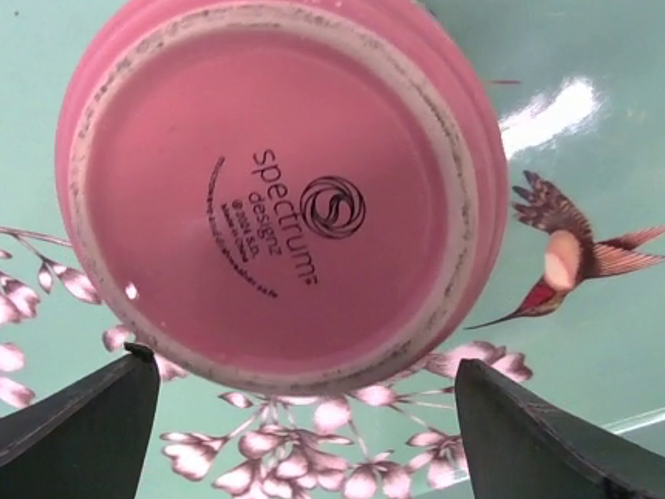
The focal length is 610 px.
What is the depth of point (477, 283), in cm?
11.6
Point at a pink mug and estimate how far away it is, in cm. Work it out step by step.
Position in the image: (283, 184)
Edges: (56, 174), (506, 174)
Size in pixels = 506 - 56 = 450 px
Real size ≈ 8.5 cm
Depth = focal length * real size / size in pixels = 610 * 8.5 / 450 = 11.5 cm
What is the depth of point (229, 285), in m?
0.121
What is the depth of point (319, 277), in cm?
11.8
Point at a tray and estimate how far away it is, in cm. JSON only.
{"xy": [658, 50], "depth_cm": 19.2}
